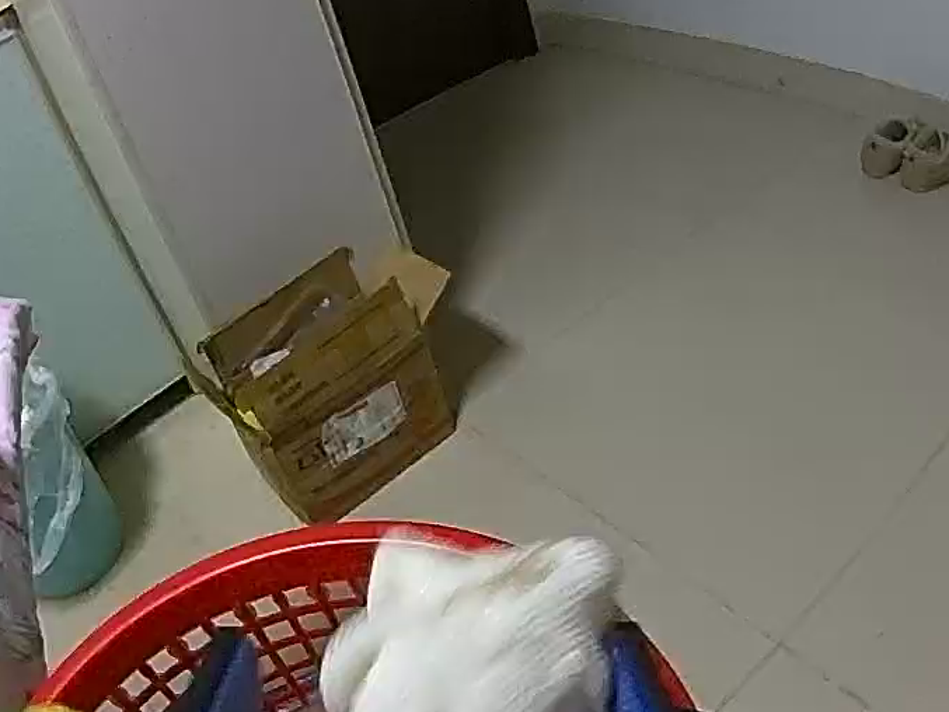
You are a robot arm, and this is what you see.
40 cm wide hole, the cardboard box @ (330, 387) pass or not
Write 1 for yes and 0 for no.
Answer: 1
